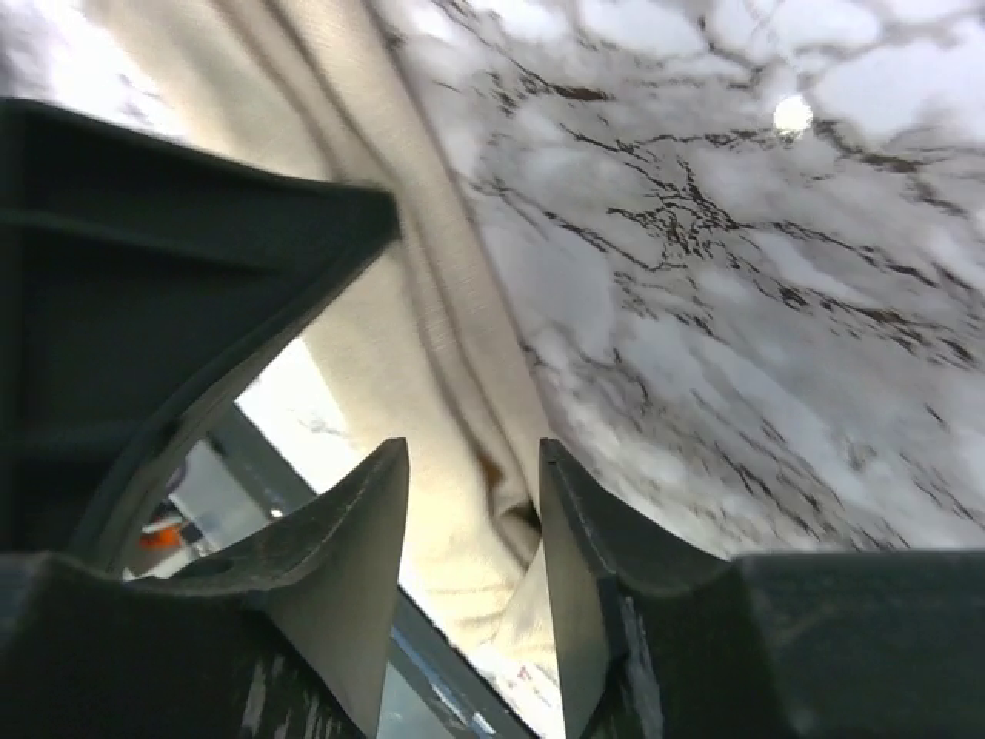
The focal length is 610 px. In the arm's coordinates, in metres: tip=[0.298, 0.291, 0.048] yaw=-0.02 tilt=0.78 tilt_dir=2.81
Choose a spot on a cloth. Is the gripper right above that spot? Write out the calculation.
Cloth: pixel (282, 85)
Where the gripper would land: (547, 395)
Gap right in the image ≈ -0.078 m
Gap up in the image ≈ 0.071 m
Image right, in the arm's axes = (cos(yaw), sin(yaw)) = (cos(-0.02), sin(-0.02)) = (1.000, -0.020)
Image up, in the arm's axes = (-sin(yaw), cos(yaw)) = (0.020, 1.000)
Move = gap right × image right + gap up × image up = -0.078 × (1.000, -0.020) + 0.071 × (0.020, 1.000) = (-0.077, 0.073) m
New position = tip + move = (0.298, 0.291) + (-0.077, 0.073) = (0.221, 0.364) m
Distance to move = √((-0.077)² + 0.073²) = 0.106 m
Lined up (within 0.02 m)? 0.106 ≥ 0.02, so no
